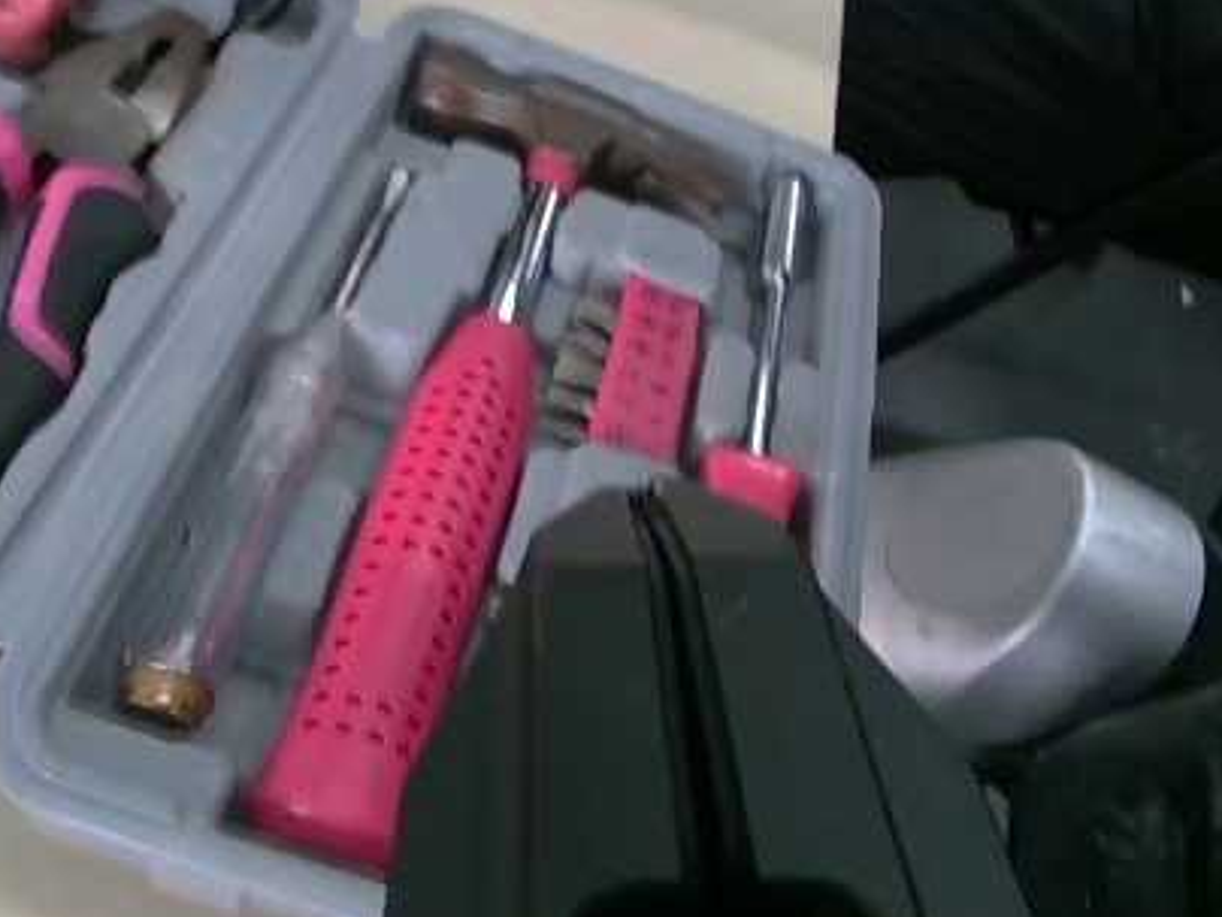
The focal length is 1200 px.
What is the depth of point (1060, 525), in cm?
33.9
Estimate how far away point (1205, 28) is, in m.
0.837
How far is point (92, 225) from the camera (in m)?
0.202
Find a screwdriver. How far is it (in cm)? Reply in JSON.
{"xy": [382, 673], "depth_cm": 16.5}
